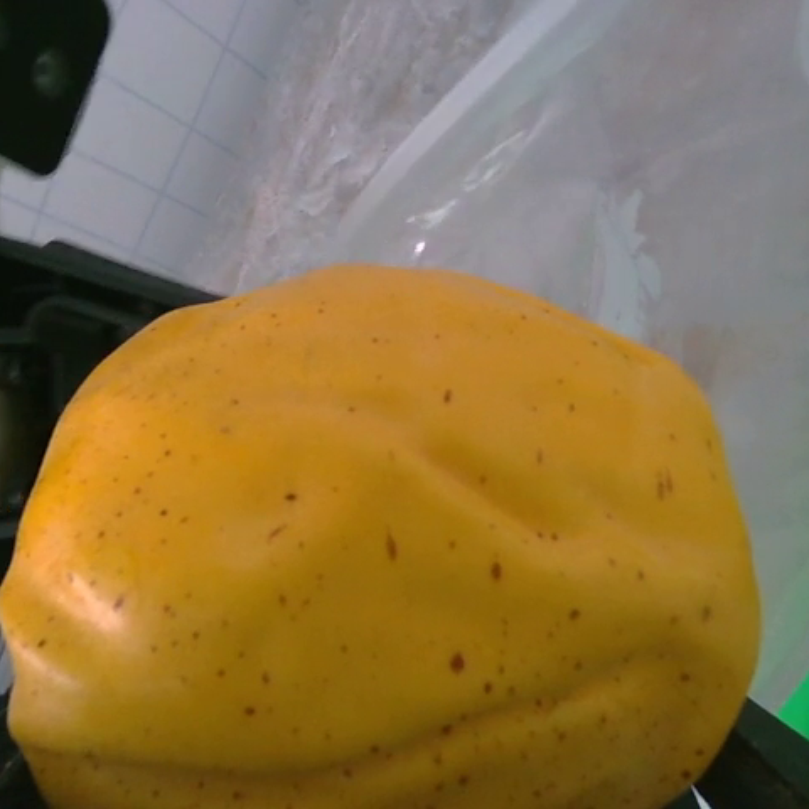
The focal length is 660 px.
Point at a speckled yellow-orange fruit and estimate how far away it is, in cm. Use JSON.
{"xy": [381, 538], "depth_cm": 5.7}
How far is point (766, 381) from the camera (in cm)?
30.0
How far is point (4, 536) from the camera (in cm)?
10.8
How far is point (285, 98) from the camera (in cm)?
59.7
